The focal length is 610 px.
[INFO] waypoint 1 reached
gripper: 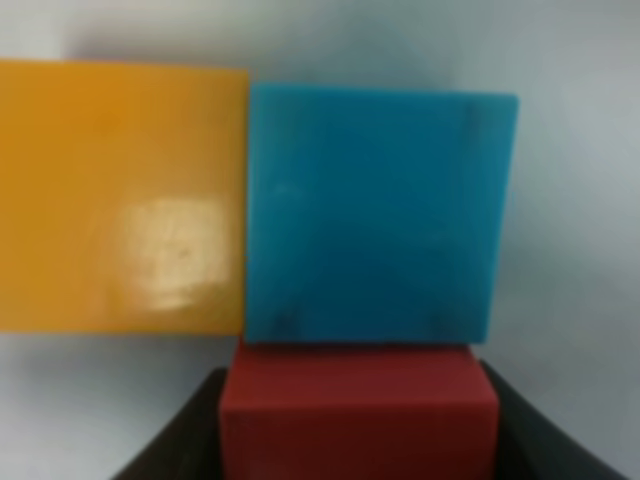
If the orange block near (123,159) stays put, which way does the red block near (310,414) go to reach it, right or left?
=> Left
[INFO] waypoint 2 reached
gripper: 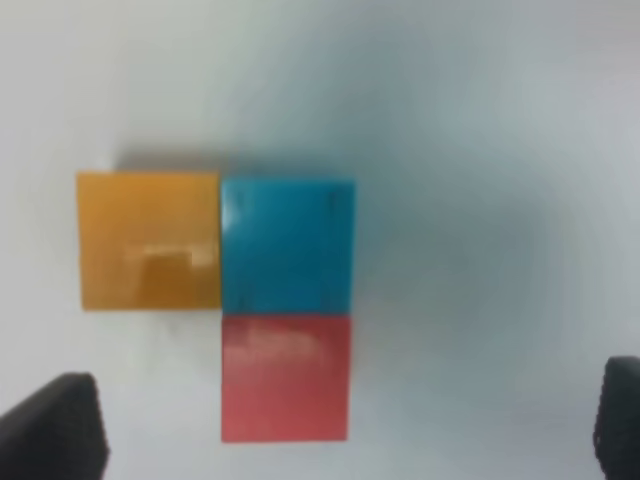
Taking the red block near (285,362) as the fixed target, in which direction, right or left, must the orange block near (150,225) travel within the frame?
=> Right
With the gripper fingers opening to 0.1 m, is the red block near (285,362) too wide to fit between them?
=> No
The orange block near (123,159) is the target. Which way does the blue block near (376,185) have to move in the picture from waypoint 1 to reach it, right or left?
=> Left
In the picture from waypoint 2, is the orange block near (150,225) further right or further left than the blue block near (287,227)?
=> Left
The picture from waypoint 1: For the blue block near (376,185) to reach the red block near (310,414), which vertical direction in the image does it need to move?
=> Down
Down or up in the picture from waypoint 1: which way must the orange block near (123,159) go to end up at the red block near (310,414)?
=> Down
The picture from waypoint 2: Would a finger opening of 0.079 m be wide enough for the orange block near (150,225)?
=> Yes
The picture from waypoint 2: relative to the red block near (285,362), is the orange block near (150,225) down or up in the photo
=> Up
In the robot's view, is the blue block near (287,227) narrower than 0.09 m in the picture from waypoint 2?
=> Yes
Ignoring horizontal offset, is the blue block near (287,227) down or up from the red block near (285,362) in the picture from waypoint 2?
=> Up
